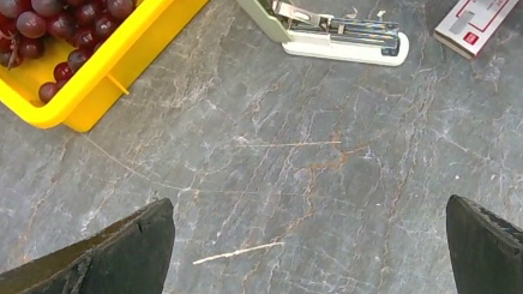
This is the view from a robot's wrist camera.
I need the distance from the fingertips to the opened stapler at pixel (308, 23). (in centimeters)
25.1 cm.

